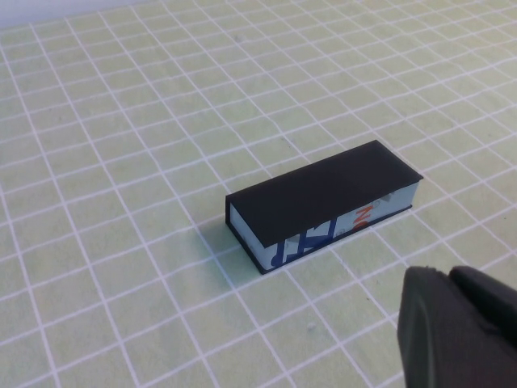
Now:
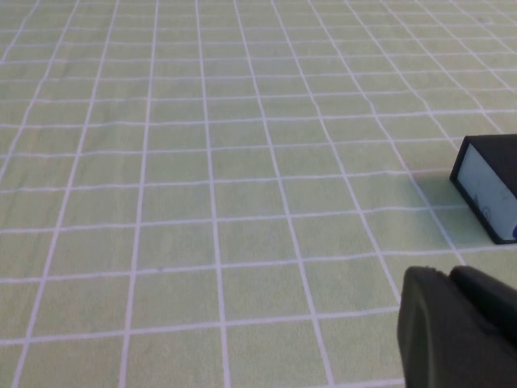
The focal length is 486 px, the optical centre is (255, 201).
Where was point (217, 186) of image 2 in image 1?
[36, 291]
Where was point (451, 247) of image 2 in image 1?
[232, 288]
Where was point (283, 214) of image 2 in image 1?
[100, 301]
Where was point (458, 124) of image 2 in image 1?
[228, 165]
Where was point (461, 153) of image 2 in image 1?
[226, 207]
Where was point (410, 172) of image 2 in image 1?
[196, 225]
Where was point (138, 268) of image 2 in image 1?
out of view
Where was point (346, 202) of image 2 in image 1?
[149, 272]
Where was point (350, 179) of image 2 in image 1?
[149, 247]
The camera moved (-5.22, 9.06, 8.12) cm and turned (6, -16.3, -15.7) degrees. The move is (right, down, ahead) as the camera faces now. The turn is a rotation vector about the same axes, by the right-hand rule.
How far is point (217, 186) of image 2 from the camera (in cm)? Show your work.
In image 1: (36, 291)
Lens distortion: small
Without the rotation = (36, 291) rotated by (-6, 16.3, 15.7) degrees = (162, 293)
Disparity in y = 293 - 186 = 107 px
Pixels from centre = 293 - 201 = 92 px
Depth = (focal length × move down - pixels from centre × move ahead) / disparity = (486 × 9.06 - 92 × 8.12) / 107 = (4403.16 - 747.04) / 107 = 3656.12 / 107 = 34.2 cm
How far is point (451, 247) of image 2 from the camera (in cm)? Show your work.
In image 1: (232, 288)
Lens distortion: small
Without the rotation = (232, 288) rotated by (-6, 16.3, 15.7) degrees = (341, 353)
Disparity in x = 341 - 451 = -110 px
Pixels from centre = 341 - 255 = 86 px
Depth = (focal length × move right - pixels from centre × move ahead) / disparity = (486 × (-5.22) - 86 × 8.12) / (-110) = (-2536.92 - 698.32) / (-110) = -3235.24 / (-110) = 29.4 cm
